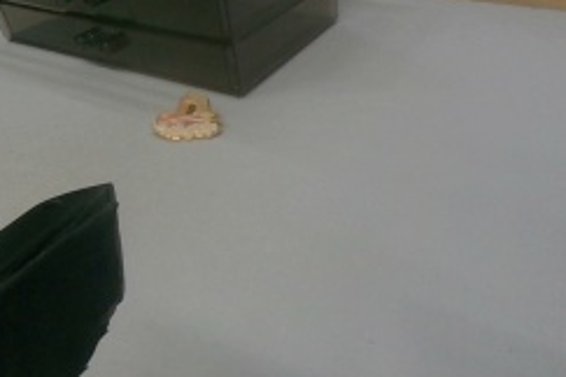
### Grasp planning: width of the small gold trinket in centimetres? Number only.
3.6

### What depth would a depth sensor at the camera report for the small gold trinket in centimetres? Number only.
28.2

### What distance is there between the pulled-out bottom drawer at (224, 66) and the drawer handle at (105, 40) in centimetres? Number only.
10.1

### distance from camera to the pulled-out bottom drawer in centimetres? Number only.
30.3

